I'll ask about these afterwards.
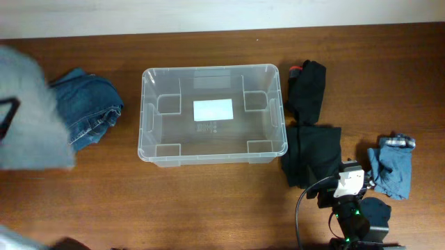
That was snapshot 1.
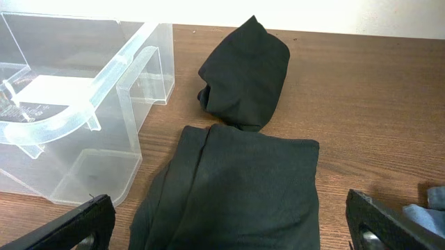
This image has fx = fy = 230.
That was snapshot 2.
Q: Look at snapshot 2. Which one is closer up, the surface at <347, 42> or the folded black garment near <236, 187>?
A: The folded black garment near <236, 187> is closest.
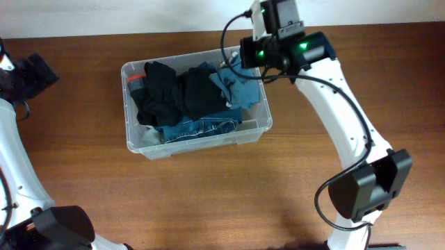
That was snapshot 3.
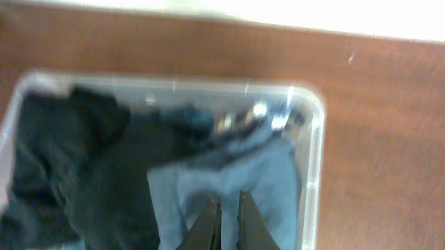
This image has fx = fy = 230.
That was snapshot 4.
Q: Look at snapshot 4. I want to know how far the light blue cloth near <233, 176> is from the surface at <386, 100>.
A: Straight line: 10.1 inches.
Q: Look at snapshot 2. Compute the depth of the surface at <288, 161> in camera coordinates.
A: It's 9.7 inches away.
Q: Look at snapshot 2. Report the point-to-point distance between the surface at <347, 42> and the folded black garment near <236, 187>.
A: roughly 18.4 inches
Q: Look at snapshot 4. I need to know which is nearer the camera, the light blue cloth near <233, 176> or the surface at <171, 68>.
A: The light blue cloth near <233, 176>, I think.
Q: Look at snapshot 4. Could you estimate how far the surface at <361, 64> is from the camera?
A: Estimated at 13.2 inches.
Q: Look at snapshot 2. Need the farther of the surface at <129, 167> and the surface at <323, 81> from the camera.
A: I think the surface at <323, 81>.
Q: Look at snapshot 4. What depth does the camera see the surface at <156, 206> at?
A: About 8.7 inches.
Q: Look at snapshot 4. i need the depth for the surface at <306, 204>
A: Approximately 8.0 inches.
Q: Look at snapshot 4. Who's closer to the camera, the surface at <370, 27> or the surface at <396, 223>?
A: The surface at <396, 223> is closer.
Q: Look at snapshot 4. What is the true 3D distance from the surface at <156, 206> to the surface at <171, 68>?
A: Roughly 10.6 inches.
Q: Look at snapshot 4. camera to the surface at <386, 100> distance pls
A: Somewhere near 12.4 inches.
